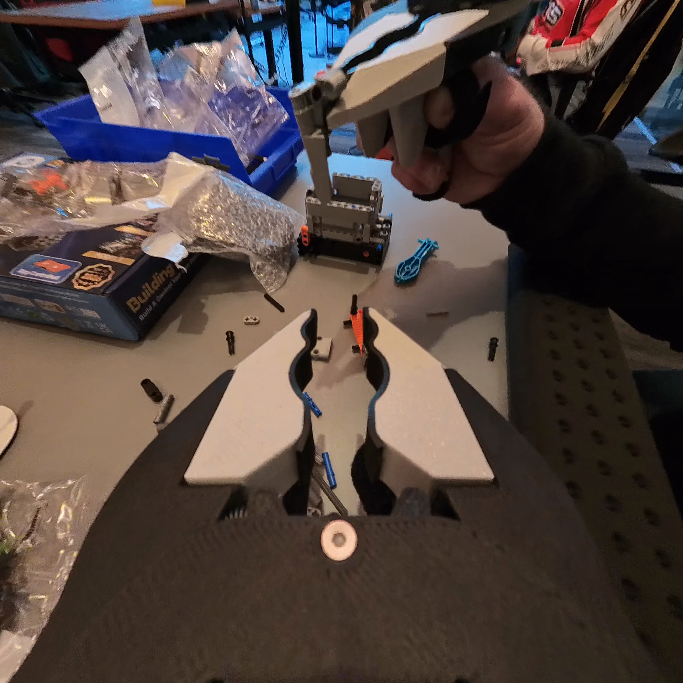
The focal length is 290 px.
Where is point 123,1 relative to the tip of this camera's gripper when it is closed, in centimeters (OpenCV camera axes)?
(-140.1, -216.4, 168.7)

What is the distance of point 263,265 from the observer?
0.31m

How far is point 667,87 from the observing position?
2.61 meters

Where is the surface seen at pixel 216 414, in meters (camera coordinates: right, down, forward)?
(-0.034, 0.020, 0.078)

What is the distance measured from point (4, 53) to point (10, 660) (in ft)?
13.04

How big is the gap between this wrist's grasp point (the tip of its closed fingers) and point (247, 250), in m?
0.19

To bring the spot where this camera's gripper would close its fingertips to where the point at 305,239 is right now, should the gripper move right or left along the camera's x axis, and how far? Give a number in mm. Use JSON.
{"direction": "left", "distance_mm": 42}

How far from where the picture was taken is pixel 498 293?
1.062ft

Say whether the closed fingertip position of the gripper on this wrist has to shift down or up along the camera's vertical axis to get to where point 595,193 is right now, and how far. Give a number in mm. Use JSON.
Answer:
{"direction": "up", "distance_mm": 99}

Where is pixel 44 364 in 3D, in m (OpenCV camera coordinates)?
(-0.270, 0.021, 0.261)

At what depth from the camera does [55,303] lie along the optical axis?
0.25 m

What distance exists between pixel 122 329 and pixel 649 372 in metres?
0.60

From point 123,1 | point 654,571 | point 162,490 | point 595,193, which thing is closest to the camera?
point 162,490

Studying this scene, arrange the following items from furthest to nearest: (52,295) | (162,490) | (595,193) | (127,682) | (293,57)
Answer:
(293,57)
(52,295)
(595,193)
(162,490)
(127,682)

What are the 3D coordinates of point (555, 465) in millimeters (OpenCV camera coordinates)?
(144, 84, 193)

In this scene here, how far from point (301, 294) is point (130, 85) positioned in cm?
35.7

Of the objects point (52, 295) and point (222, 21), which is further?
point (222, 21)

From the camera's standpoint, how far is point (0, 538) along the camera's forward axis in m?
0.18

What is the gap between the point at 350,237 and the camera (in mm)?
322

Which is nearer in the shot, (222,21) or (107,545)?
(107,545)

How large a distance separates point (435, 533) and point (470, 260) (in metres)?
0.37

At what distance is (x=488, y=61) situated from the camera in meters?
0.17

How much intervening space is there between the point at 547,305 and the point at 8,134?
13.554 ft

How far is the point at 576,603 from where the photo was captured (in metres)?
0.04

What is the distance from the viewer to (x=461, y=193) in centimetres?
24.8

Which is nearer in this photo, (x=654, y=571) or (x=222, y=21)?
(x=654, y=571)

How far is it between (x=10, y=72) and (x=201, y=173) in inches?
146.10
